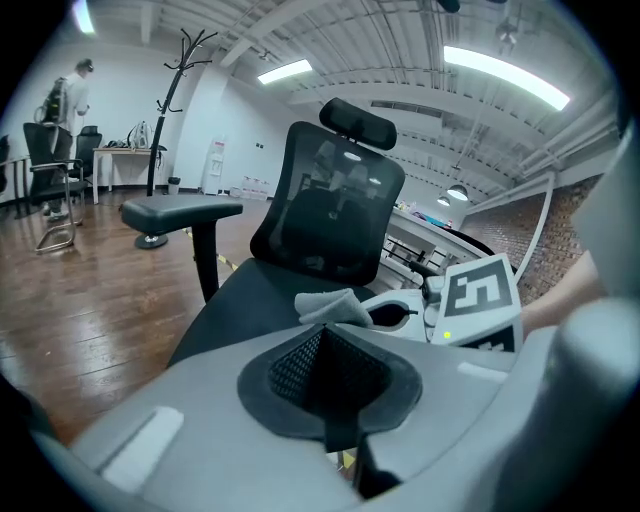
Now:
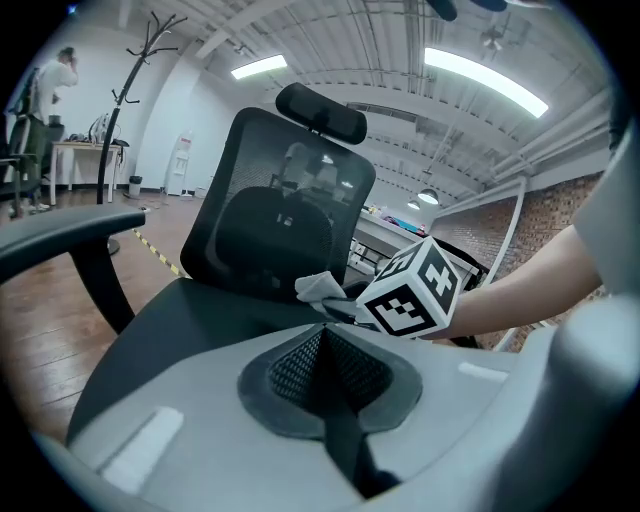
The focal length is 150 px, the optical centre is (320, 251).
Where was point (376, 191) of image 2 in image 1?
[406, 188]
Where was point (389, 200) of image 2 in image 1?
[418, 196]
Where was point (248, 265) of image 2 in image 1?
[304, 250]
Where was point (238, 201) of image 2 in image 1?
[298, 200]
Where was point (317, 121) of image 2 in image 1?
[354, 131]
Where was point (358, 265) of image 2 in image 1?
[387, 261]
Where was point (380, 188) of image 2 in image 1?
[409, 184]
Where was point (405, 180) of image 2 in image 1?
[434, 175]
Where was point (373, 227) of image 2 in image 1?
[403, 221]
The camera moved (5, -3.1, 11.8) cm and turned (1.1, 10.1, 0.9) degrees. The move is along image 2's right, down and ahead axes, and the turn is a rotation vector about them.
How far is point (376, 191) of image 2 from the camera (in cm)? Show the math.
Match in image 1: (406, 188)
Lens distortion: too large to triangulate
Depth by eye: about 540.8 cm
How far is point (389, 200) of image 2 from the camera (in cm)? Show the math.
Match in image 1: (418, 196)
Lens distortion: too large to triangulate
Depth by eye: about 533.5 cm
